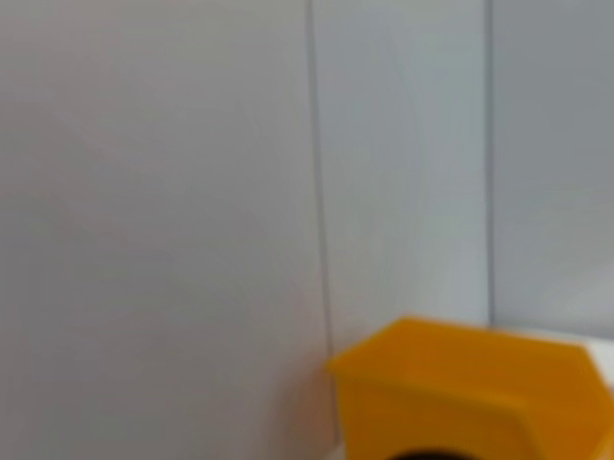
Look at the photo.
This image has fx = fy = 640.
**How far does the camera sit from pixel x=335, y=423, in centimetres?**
67.6 centimetres

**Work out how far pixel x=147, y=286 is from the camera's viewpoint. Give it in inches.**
18.8 inches

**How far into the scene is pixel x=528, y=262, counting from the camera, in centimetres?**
95.0 centimetres

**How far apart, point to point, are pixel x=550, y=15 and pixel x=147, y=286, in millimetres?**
669 millimetres

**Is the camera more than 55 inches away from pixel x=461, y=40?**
Nope

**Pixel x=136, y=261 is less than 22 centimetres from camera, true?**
Nope

